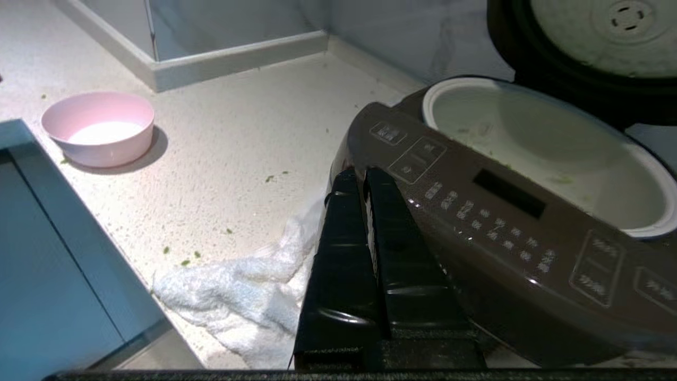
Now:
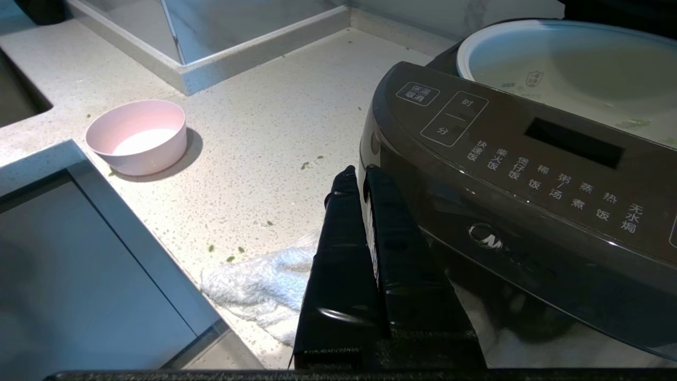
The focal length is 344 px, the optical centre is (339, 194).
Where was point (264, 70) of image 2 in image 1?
[238, 79]
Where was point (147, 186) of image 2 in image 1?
[103, 179]
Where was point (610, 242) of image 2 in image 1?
[529, 279]
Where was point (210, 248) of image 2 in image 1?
[165, 250]
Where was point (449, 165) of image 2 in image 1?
[409, 200]
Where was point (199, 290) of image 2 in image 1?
[149, 291]
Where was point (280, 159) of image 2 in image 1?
[246, 169]
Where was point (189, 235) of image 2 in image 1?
[144, 235]
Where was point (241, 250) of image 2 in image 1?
[197, 254]
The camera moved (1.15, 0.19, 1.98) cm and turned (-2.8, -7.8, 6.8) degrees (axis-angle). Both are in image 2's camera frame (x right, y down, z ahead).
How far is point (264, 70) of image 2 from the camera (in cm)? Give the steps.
Same point in image 1: (238, 79)
Lens distortion: small
Corrected for the turn = (238, 79) rotated by (2.8, 7.8, -6.8) degrees = (272, 74)
Disparity in x = 272 - 264 = 8 px, too small to triangulate
Depth by eye ≈ 62.8 cm
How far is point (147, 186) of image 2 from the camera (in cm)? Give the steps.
Same point in image 1: (103, 179)
Lens distortion: small
Corrected for the turn = (103, 179) rotated by (2.8, 7.8, -6.8) degrees = (165, 187)
Disparity in x = 165 - 147 = 18 px
Pixels from centre = 165 - 339 = -174 px
Depth = (focal length · move right - pixels from centre · move ahead) / disparity = (344 · 1.15 - (-174) · 1.98) / 18 = (395.6 - (-344.52)) / 18 = 740.12 / 18 = 41.1 cm
